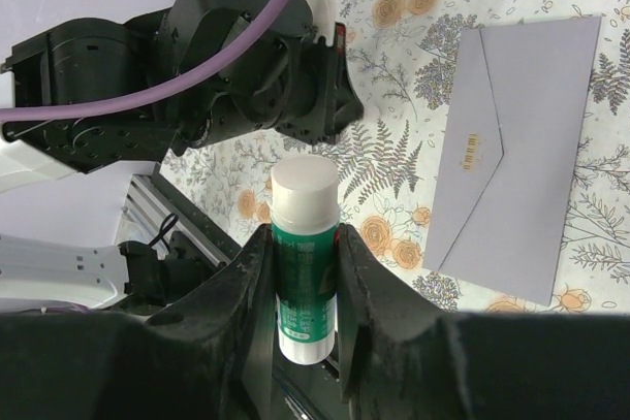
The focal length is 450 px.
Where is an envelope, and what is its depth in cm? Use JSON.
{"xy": [525, 63], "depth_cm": 36.4}
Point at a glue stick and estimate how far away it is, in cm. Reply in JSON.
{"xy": [306, 211], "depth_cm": 11.5}
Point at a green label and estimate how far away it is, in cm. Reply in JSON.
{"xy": [306, 252], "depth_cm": 12.2}
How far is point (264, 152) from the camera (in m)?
0.59
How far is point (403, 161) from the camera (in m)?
0.44
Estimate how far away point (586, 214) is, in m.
0.32
